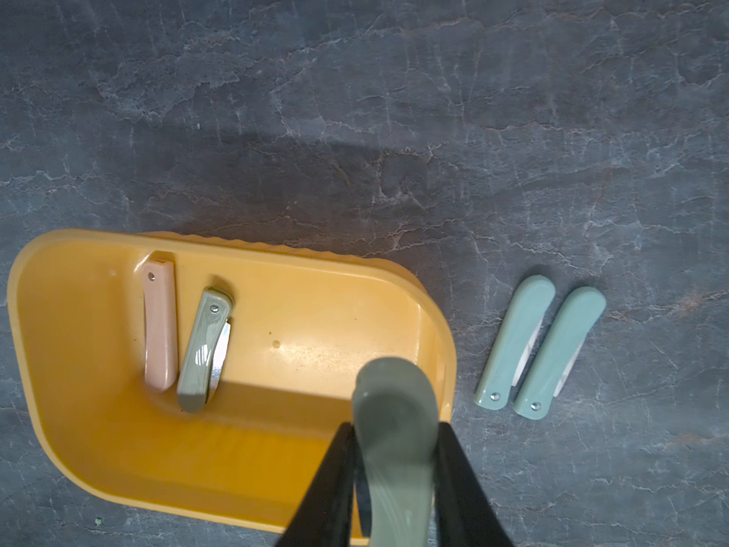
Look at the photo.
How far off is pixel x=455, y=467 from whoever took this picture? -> About 0.075 meters
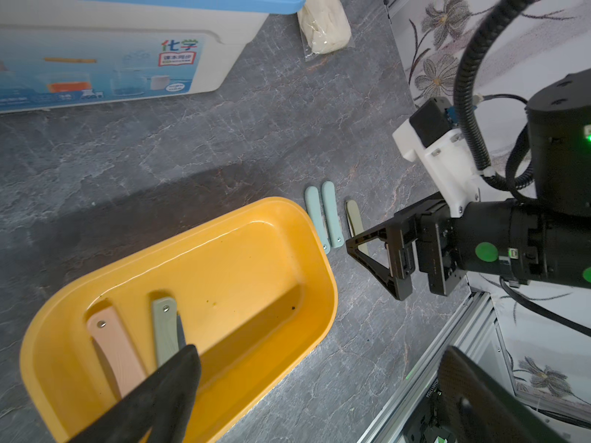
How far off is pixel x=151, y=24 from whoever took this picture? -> About 0.174 meters
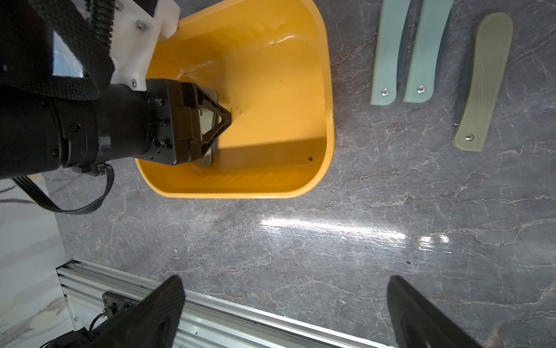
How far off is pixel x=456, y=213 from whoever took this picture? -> About 0.197 meters
